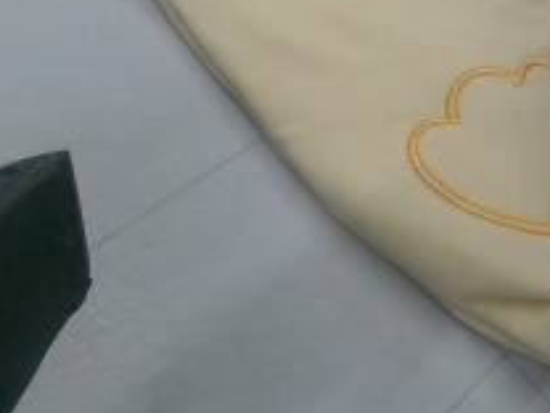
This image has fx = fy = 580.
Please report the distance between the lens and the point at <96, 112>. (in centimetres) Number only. 18.0
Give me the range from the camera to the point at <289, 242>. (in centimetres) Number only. 16.2
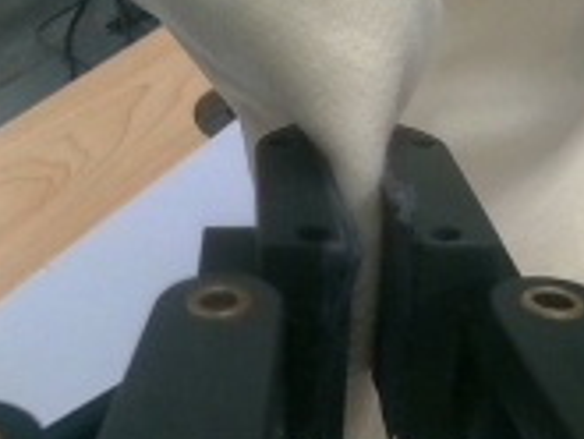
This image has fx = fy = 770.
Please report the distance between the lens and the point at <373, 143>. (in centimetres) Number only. 10.5
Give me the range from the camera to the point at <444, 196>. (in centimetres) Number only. 9.6
